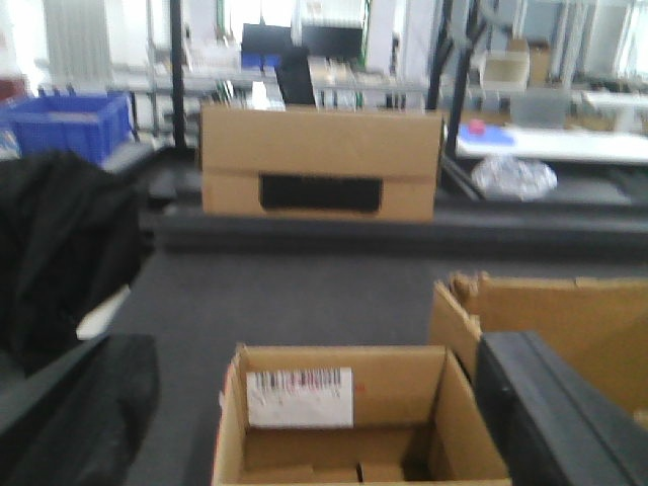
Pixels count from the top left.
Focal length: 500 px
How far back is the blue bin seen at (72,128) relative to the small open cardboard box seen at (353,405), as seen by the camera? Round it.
Roughly 75 cm
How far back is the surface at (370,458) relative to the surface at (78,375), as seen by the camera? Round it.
Roughly 41 cm
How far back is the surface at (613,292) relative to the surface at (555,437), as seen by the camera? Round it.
Roughly 46 cm
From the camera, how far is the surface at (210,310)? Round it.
Roughly 78 cm
